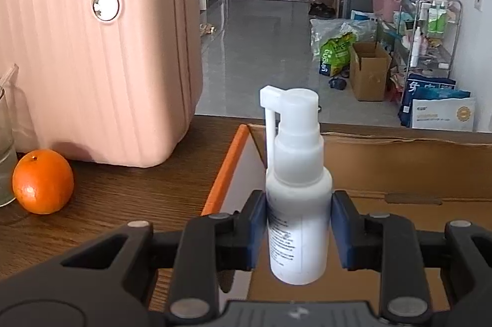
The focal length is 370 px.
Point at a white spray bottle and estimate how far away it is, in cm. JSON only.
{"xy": [298, 195], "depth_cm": 12.8}
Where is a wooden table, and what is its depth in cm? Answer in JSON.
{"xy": [143, 190], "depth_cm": 33.4}
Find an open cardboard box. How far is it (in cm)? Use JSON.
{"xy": [427, 163], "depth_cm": 32.4}
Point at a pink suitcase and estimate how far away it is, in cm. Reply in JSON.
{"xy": [68, 46], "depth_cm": 27.8}
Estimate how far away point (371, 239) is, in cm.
10.0
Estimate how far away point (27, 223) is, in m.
0.271
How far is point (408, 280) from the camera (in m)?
0.069
